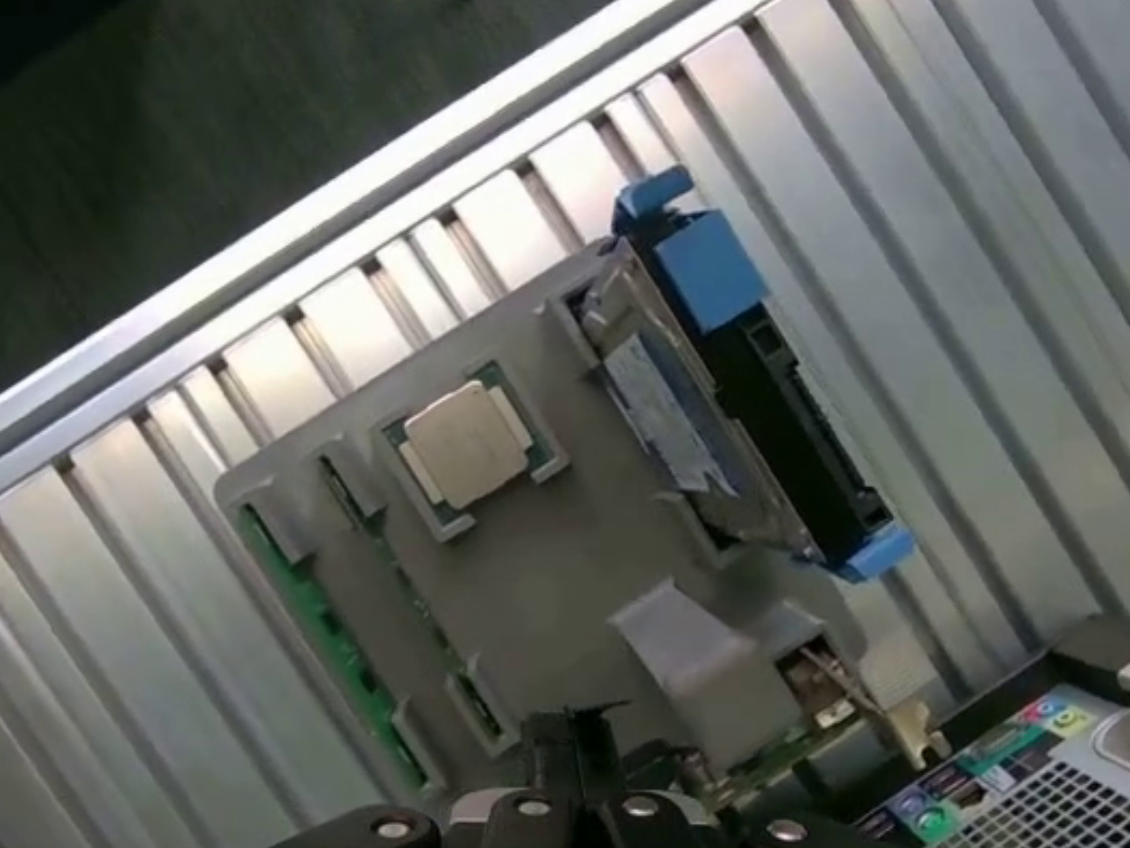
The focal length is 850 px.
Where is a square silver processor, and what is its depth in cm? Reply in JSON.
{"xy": [470, 442], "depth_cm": 35.1}
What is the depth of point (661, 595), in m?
0.364
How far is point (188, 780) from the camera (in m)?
0.371
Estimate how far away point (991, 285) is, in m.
0.381
